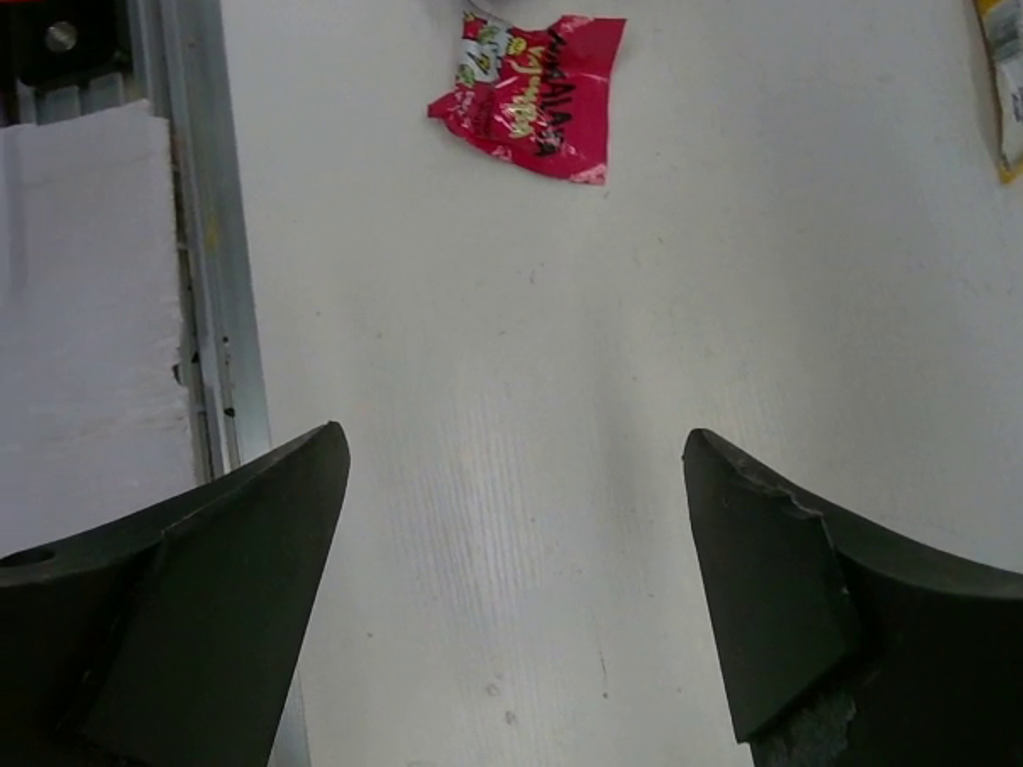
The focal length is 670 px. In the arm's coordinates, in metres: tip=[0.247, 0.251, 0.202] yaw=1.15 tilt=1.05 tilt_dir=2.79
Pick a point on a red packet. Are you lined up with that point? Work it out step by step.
Red packet: at (529, 102)
Going straight down, the gripper lands at: (574, 461)
Error right in the image ≈ -0.020 m
Error up in the image ≈ 0.179 m
Image right, in the arm's axes = (cos(yaw), sin(yaw)) = (cos(1.15), sin(1.15)) = (0.408, 0.913)
Image up, in the arm's axes = (-sin(yaw), cos(yaw)) = (-0.913, 0.408)
Move = error right * image right + error up * image up = -0.020 * (0.408, 0.913) + 0.179 * (-0.913, 0.408) = (-0.172, 0.055) m
Goal = tip + move = (0.247, 0.251) + (-0.172, 0.055) = (0.075, 0.306) m
Distance to move = sqrt((-0.172)^2 + 0.055^2) = 0.181 m
Lined up (within 0.02 m)? 0.181 >= 0.02, so no
